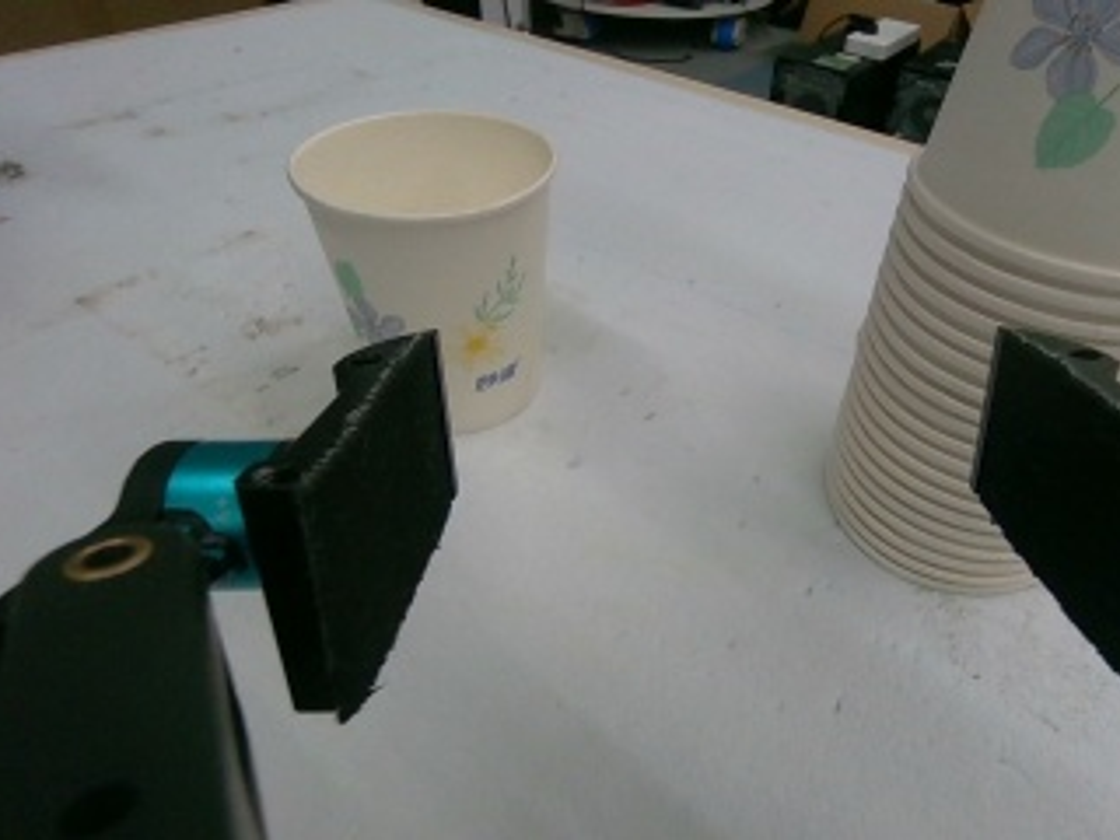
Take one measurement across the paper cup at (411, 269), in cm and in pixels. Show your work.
True size ≈ 5.7 cm
Opposite edges: (330, 264), (543, 278)
Apparent size = √((543 - 330)² + (278 - 264)²) = 213 px
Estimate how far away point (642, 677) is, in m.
0.182
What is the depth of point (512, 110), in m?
0.459
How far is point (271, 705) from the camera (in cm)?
17.2
